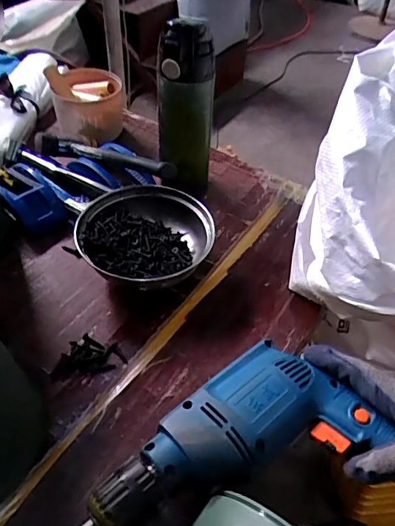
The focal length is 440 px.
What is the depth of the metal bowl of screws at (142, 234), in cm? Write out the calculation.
Edges: (72, 237), (215, 237)
Actual size: about 17.0 cm
Size in the image = 215 - 72 = 143 px
Distance from the camera = focal length * actual size / size in the image = 440 * 17.0 / 143 = 52.3 cm
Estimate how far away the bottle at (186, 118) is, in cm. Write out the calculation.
Edges: (185, 16), (185, 191)
Actual size: about 22.4 cm
Size in the image = 191 - 16 = 175 px
Distance from the camera = focal length * actual size / size in the image = 440 * 22.4 / 175 = 56.3 cm
